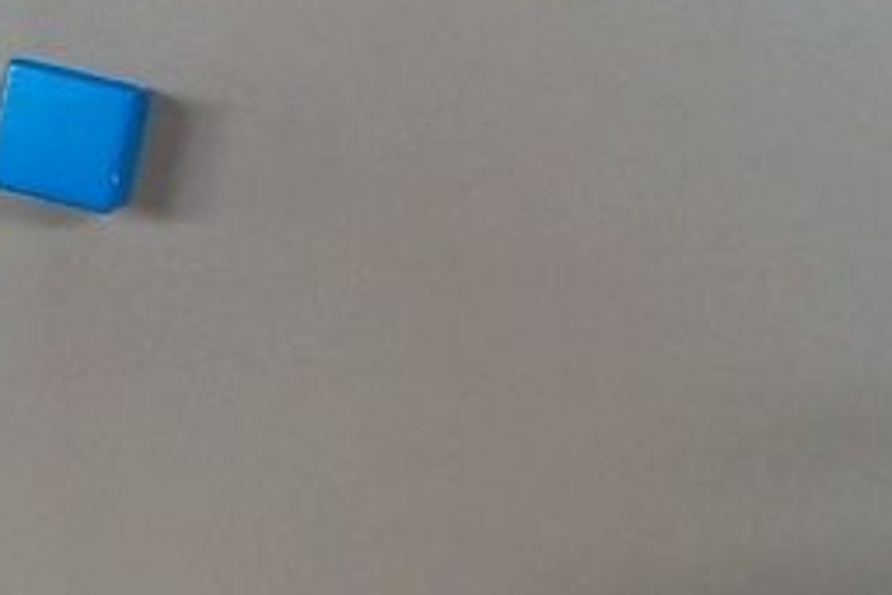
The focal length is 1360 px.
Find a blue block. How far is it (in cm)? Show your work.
Pixel: (68, 127)
Opposite edges: (53, 202), (81, 76)
Span in pixels = √((81 - 53)² + (202 - 76)²) = 129 px
Real span ≈ 4.9 cm
Depth = focal length · real span / span in pixels = 1360 · 4.9 / 129 = 51.7 cm
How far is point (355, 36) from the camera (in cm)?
54.6
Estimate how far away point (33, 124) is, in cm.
51.1
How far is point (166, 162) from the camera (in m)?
0.56
